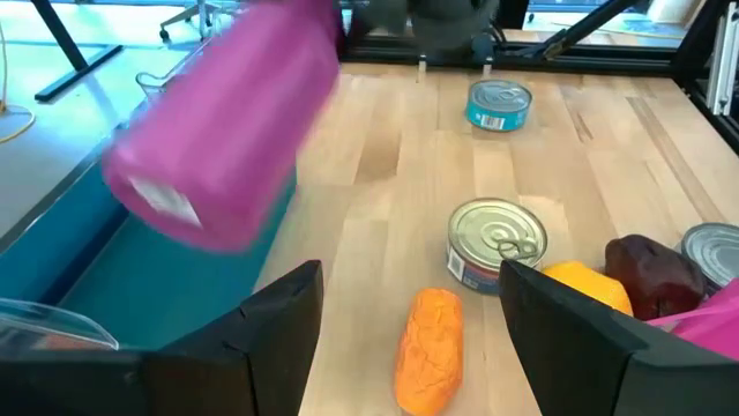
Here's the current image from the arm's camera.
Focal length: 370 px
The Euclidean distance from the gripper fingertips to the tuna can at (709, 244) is 377 mm.
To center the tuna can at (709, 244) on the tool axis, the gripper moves 298 mm right and 89 mm down.
